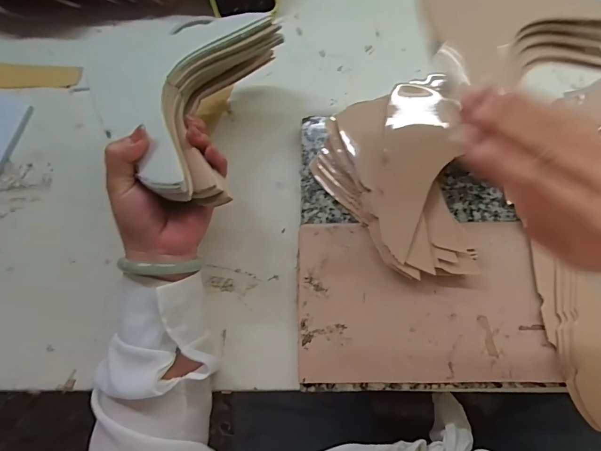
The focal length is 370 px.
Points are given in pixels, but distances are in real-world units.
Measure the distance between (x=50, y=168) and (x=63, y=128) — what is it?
0.049 meters

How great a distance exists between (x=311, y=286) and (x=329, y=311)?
0.093 ft

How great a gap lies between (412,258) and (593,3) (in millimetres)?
251

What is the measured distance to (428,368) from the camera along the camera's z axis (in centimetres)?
33.4

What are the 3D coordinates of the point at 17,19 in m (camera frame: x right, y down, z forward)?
(-0.333, -0.246, 0.465)

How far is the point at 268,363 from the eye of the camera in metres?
0.381

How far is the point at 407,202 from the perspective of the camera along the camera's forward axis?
0.342 m

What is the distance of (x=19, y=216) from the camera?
1.462ft

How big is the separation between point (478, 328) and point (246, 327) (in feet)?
0.739

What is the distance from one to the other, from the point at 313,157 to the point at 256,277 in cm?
14.1

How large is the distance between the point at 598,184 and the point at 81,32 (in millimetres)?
564

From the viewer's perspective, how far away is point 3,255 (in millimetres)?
445

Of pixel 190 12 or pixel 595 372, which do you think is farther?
pixel 190 12

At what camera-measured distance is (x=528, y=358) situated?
1.065ft

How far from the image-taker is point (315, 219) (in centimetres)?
38.3

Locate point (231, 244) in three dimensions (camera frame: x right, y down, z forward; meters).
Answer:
(-0.072, 0.020, 0.411)

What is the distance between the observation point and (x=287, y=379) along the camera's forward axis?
1.242ft

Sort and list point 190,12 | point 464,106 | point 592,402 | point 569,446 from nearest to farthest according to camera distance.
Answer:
point 464,106 < point 592,402 < point 569,446 < point 190,12

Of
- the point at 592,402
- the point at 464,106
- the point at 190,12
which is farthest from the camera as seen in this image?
the point at 190,12

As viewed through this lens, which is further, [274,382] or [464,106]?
[274,382]

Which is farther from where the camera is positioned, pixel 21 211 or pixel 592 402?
pixel 21 211

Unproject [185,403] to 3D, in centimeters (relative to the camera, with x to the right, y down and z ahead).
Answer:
(-9.5, 14.9, 33.3)

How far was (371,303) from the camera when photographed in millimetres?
354
